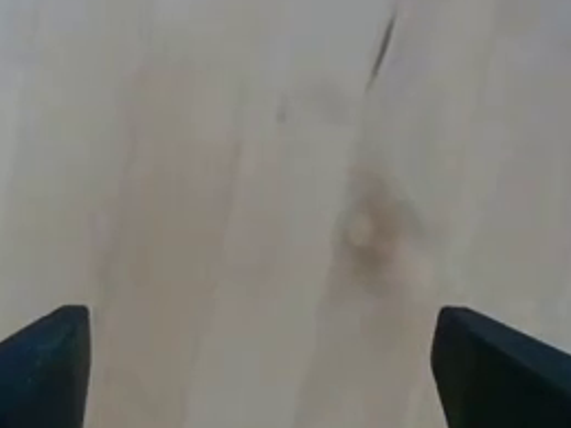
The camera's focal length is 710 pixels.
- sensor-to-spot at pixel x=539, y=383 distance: 85 mm.
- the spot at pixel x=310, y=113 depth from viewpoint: 303 mm.
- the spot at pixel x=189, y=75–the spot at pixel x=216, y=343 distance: 113 mm.
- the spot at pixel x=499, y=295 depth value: 319 mm.
